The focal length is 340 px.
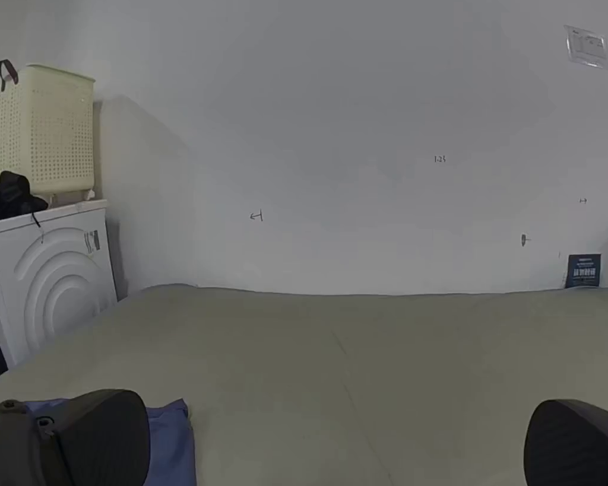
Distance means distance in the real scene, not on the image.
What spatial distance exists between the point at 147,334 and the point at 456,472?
0.79m

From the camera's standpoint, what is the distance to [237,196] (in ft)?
3.94

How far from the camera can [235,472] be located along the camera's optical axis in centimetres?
40.0

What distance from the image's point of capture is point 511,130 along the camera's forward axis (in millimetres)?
998

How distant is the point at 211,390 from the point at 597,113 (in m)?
1.57

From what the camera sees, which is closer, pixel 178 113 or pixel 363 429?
pixel 363 429

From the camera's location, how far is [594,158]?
0.95 meters

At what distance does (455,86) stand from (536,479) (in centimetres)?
121.3

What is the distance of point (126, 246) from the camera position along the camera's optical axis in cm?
132.3

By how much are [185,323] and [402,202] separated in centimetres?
79.3

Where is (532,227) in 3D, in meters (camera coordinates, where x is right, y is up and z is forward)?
(0.836, 0.057, 1.045)

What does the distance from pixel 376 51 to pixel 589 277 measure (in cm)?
121.7

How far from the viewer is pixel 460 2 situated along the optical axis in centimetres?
93.3

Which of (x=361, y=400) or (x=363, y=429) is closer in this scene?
(x=363, y=429)

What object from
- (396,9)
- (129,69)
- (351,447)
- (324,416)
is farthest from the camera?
(129,69)

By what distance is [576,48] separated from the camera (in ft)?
2.87

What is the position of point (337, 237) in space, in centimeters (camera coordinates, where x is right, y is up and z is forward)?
(11.6, 2.1, 116.7)

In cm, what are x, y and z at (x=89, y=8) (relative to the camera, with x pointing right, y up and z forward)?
(-106.3, 110.3, 115.0)

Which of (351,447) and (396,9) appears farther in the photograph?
(396,9)

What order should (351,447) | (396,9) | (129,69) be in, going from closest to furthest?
(351,447) → (396,9) → (129,69)

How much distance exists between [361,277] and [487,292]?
0.48 metres

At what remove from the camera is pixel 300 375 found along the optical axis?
2.141 feet

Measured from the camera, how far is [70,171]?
1.06m
